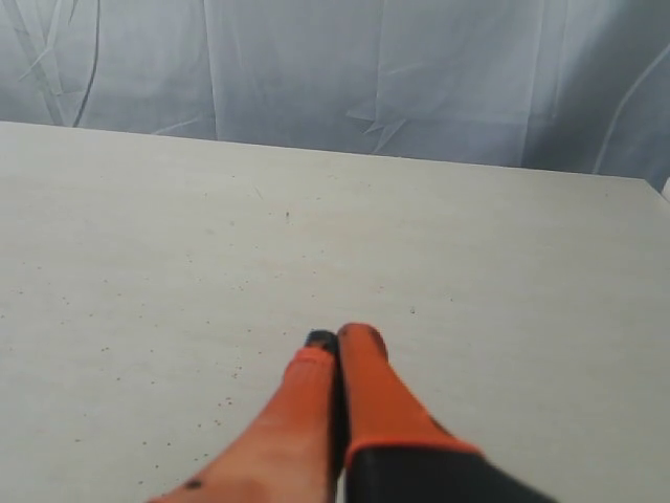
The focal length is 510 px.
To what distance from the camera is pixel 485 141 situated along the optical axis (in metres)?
0.783

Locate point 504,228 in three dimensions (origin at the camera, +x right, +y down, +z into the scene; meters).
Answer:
(0.178, -0.001, 0.542)

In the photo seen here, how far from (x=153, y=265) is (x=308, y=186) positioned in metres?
0.213

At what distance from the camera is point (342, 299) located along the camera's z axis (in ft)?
1.394

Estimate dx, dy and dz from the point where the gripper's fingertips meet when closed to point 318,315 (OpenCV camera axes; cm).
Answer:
(-1.4, 3.4, 28.5)

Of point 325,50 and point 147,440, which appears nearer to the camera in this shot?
point 147,440

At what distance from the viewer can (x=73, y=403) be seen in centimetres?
32.2

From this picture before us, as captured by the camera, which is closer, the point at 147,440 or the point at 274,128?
the point at 147,440

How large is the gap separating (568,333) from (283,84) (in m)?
0.541

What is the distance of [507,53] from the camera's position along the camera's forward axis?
0.714 meters

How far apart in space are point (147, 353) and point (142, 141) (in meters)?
0.387

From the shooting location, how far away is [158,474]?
0.286 m

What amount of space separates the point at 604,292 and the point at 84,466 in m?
0.419

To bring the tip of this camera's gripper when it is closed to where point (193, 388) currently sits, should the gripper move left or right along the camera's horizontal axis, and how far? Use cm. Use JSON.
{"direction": "left", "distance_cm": 9.3}

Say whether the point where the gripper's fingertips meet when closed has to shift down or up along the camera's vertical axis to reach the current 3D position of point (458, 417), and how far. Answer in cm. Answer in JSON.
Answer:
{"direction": "down", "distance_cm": 8.6}

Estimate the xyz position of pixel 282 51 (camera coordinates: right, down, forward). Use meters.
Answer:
(-0.075, -0.258, 0.751)

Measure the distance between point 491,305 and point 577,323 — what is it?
6.7 cm

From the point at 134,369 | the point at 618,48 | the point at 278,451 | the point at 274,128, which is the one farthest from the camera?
the point at 274,128

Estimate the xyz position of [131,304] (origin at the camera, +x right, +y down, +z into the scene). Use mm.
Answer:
(-157, 58, 403)

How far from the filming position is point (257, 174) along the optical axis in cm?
61.3

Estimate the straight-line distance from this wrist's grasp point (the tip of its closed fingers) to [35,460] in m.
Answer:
0.255

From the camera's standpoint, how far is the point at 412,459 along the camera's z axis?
0.223 ft

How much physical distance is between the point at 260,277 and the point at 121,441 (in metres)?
0.174

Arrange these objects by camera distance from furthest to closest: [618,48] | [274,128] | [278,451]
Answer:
[274,128]
[618,48]
[278,451]

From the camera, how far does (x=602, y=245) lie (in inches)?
20.72

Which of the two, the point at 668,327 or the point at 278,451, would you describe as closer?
the point at 278,451

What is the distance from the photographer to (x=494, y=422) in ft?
1.086
